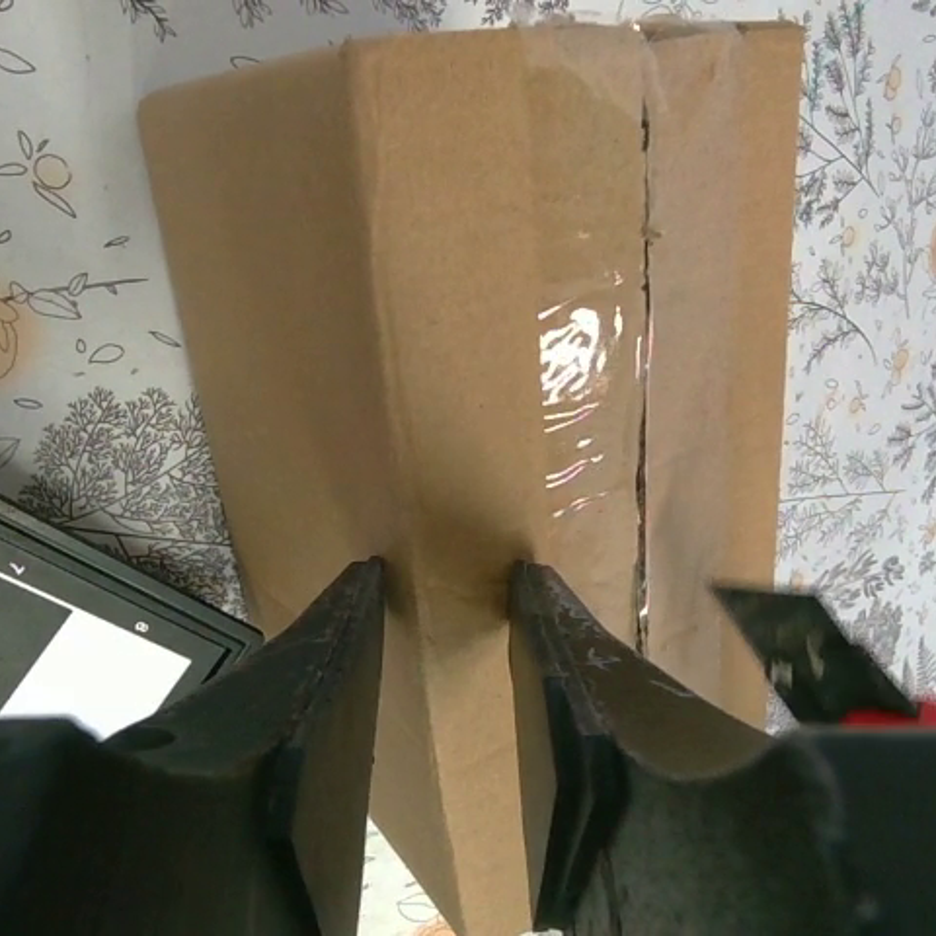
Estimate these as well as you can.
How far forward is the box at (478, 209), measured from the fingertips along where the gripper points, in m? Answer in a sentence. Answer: Measured along the approach axis, the fingertips are short of the box by 0.025 m.
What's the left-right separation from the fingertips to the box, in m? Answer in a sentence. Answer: The left-right offset of the box with respect to the end effector is 0.004 m to the right.
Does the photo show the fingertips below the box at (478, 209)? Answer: Yes.
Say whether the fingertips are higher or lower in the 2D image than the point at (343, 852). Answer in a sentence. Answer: The fingertips are higher in the 2D image.
